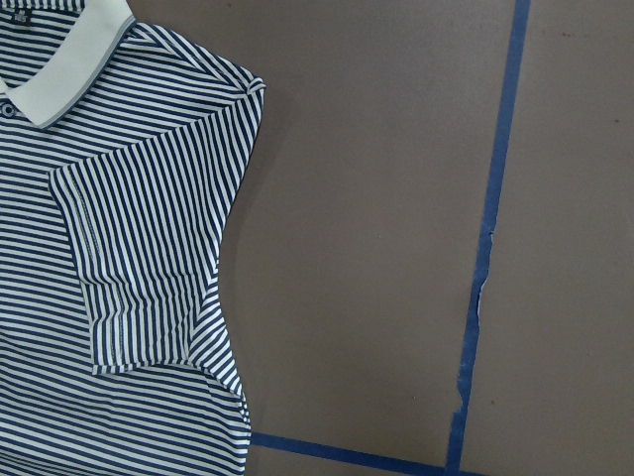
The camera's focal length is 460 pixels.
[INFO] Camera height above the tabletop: 0.341 meters
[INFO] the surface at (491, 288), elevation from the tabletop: 0.000 meters
